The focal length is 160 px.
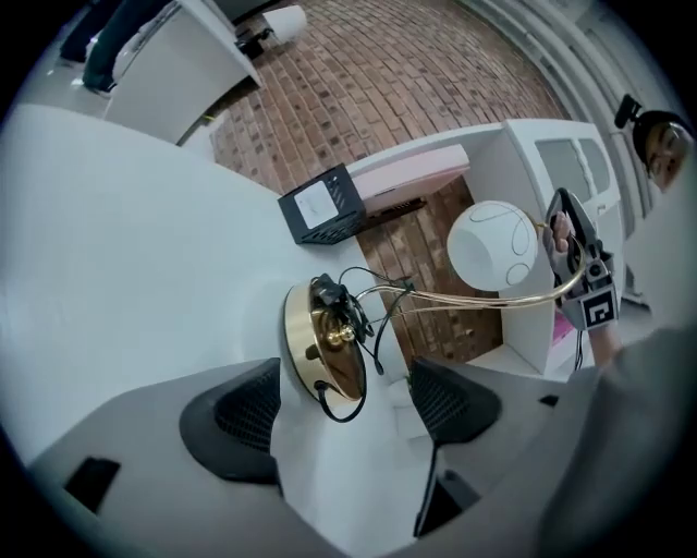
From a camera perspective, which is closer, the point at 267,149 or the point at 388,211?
the point at 388,211

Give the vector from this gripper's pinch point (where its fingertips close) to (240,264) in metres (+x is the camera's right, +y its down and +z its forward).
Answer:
(-0.109, -0.066, 0.027)

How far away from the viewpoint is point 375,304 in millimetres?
539

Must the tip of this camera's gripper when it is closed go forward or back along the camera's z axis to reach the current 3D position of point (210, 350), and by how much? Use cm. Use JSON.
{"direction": "back", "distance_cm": 2.8}

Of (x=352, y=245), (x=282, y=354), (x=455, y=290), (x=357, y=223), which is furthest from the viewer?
(x=455, y=290)

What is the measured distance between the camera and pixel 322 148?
0.53m

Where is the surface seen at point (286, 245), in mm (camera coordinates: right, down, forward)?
(-93, -48, 235)

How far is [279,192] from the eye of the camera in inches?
23.05

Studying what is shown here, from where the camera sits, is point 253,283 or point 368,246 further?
point 368,246

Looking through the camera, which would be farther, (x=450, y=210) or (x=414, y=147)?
(x=450, y=210)

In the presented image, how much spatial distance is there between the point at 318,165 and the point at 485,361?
0.98 metres

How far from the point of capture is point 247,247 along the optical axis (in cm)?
15.3

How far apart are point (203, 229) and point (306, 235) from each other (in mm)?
164

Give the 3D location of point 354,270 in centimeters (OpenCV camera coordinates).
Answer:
(1.7, -2.1, 52.4)

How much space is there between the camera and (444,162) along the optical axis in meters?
0.21

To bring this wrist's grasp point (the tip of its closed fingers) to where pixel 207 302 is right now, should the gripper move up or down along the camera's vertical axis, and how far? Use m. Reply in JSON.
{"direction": "up", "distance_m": 0.036}

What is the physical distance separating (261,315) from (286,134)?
0.76 metres

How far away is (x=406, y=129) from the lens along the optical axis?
1.573 ft

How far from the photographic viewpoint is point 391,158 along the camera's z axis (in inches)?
10.04

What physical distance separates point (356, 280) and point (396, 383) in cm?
37.1

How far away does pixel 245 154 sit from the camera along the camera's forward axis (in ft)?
1.86

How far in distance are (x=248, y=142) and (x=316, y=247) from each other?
2.287ft

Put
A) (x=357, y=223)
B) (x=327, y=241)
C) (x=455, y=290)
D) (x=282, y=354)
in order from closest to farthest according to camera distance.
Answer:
(x=282, y=354)
(x=357, y=223)
(x=327, y=241)
(x=455, y=290)

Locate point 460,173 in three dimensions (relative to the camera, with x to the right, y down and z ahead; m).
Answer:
(0.203, -0.190, 0.238)

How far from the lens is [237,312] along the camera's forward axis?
0.12 m

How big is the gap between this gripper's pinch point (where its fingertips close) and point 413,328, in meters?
0.60

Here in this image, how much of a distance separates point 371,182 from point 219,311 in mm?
256
